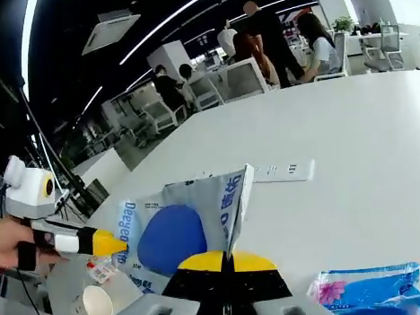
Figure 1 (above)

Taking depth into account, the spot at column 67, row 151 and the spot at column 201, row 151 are 520 cm apart.
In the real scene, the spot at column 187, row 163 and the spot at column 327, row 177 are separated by 41 cm, point to point.
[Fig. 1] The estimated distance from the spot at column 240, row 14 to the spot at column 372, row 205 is 556 cm.
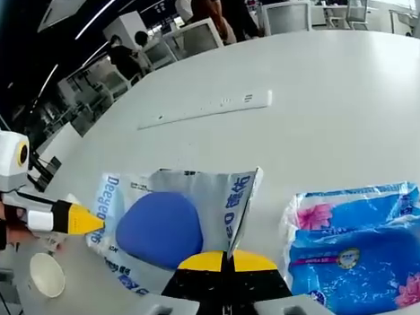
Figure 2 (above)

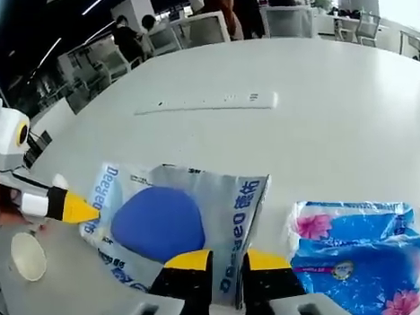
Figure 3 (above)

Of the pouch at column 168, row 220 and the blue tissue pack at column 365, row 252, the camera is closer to the blue tissue pack.
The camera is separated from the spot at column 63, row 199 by 16 cm.
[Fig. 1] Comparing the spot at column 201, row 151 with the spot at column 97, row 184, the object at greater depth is the spot at column 97, row 184.
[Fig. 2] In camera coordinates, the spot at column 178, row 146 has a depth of 30 cm.
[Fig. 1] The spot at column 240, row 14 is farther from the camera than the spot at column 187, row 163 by 345 cm.
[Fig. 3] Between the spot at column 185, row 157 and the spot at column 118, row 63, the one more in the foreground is the spot at column 185, row 157.
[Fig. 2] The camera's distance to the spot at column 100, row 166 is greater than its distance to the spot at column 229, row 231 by 26 cm.
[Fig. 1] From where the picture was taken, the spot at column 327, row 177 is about 27 cm away.
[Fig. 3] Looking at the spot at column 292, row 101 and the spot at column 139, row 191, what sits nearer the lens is the spot at column 139, row 191.
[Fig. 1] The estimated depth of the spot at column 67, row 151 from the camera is 409 cm.
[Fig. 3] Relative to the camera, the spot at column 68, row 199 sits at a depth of 16 cm.
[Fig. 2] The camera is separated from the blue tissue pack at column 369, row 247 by 9 cm.
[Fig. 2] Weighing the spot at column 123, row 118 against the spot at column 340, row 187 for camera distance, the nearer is the spot at column 340, row 187.
